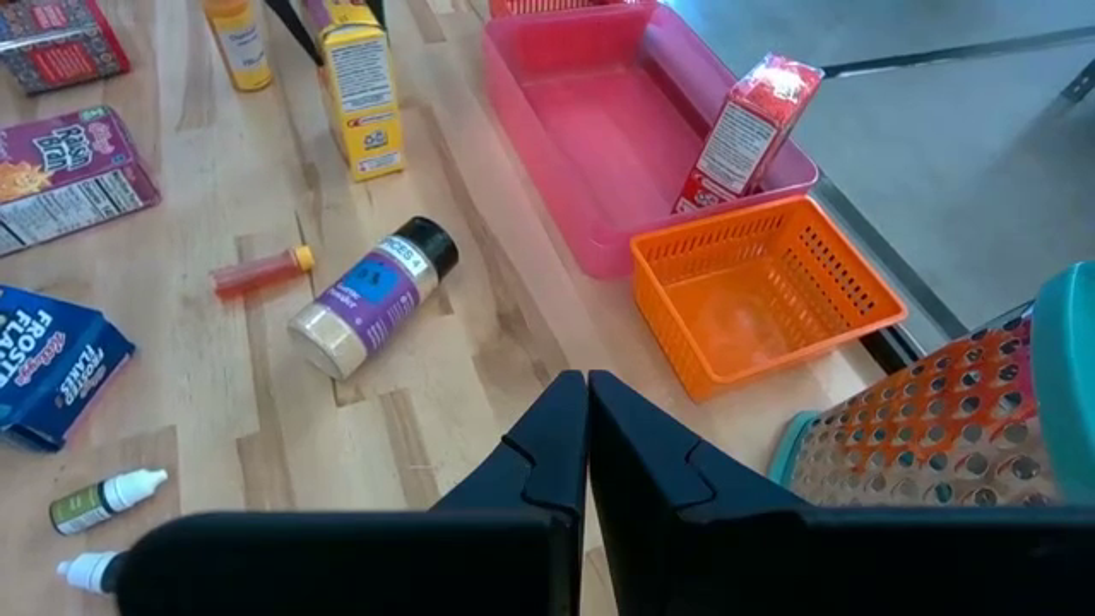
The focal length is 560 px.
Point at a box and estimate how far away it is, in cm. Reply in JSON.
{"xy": [74, 177], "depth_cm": 36.5}
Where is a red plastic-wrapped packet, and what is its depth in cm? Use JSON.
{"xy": [770, 96], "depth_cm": 35.0}
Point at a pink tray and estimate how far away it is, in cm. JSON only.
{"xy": [609, 82], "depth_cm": 55.3}
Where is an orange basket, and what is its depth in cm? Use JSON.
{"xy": [758, 288], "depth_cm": 42.4}
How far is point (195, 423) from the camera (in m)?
0.322
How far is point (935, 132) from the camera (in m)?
2.093
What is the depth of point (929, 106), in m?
2.189
